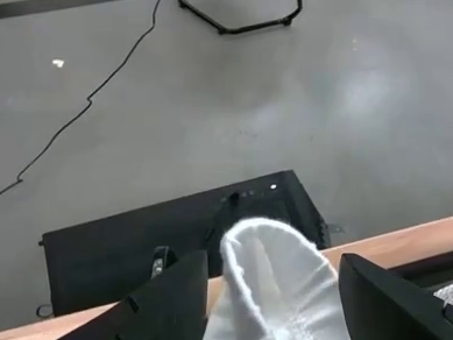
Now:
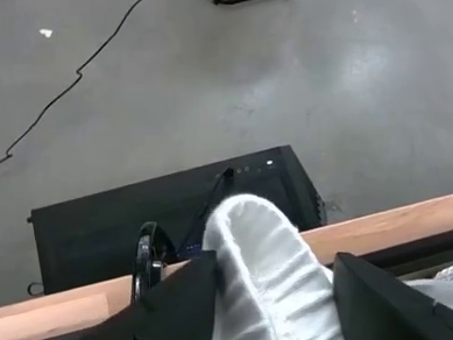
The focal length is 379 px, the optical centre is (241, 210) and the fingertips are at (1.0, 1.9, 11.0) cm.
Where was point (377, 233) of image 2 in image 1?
[379, 255]
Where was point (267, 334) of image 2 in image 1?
out of view
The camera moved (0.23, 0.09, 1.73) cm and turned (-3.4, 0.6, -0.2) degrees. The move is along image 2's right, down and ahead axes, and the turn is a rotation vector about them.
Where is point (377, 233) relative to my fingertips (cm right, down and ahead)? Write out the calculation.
Same point in image 1: (379, 255)
Lens distortion: small
Corrected for the turn = (379, 255) rotated by (3.4, -0.6, 0.2) degrees = (374, 233)
Shift in x = 374 - 377 = -3 px, too small to triangulate
Depth by eye ≈ 25.0 cm
Right of the camera = (x - centre x) × depth / focal length = (377 - 241) × 25.0 / 379 = 9.0 cm
Down from the camera = (y - centre y) × depth / focal length = (233 - 210) × 25.0 / 379 = 1.5 cm
Offset = (right, down, depth) - fingertips = (9.0, 1.5, 25.0) - (1.0, 1.9, 11.0) = (8.0, -0.4, 14.0) cm
Between the fingers? no
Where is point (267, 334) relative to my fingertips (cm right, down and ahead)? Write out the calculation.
Same point in image 1: out of view, so can't triangulate
Depth by eye ≈ 9.7 cm
Right of the camera = (x - centre x) × depth / focal length = (267 - 241) × 9.7 / 379 = 0.7 cm
Down from the camera = (y - centre y) × depth / focal length = (334 - 210) × 9.7 / 379 = 3.2 cm
Offset = (right, down, depth) - fingertips = (0.7, 3.2, 9.7) - (1.0, 1.9, 11.0) = (-0.3, 1.3, -1.3) cm
Between the fingers? yes
